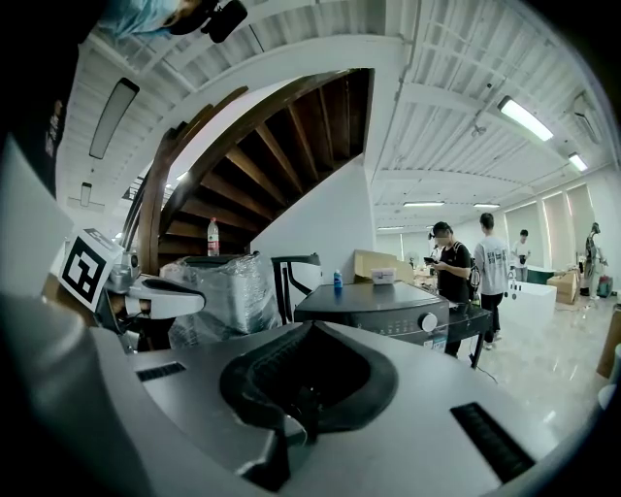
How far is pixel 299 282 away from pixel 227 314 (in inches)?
33.18

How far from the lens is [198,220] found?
121.7cm

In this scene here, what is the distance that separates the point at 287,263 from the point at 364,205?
1278 millimetres

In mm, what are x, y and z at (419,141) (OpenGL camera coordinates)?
(1509, 1537, -1536)

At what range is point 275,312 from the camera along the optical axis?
93.7cm

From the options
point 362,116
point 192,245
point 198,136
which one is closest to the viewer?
point 198,136

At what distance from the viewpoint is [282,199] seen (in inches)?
71.10

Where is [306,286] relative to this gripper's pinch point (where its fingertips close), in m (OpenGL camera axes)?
(-0.066, -0.320, -1.315)

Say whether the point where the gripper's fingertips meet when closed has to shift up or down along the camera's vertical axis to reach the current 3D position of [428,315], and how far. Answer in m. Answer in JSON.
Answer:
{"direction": "down", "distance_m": 0.174}

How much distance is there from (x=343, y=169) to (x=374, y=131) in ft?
2.256

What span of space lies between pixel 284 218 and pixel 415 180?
2.550 m

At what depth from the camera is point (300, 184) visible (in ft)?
5.858

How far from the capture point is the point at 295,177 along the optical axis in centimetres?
161.4

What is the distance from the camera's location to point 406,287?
2.279 ft

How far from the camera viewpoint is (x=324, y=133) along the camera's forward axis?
120.2 centimetres

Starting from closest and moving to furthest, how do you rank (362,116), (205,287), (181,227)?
(205,287) < (181,227) < (362,116)

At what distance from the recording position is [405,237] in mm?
5404

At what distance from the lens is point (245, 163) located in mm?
1040

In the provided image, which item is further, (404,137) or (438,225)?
(404,137)

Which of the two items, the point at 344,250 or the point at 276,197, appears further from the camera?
the point at 344,250

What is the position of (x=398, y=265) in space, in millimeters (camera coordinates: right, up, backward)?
(785, -152, -1248)

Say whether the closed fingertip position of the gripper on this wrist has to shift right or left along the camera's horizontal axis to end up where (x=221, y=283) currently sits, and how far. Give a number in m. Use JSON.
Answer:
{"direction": "left", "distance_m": 0.423}

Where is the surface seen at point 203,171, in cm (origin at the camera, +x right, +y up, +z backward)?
(-74.3, 52.5, -78.6)

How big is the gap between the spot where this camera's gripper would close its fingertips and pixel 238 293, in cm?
67.7

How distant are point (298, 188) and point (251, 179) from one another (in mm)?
697

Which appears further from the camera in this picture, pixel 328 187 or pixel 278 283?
pixel 328 187

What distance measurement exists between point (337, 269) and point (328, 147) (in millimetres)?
1466
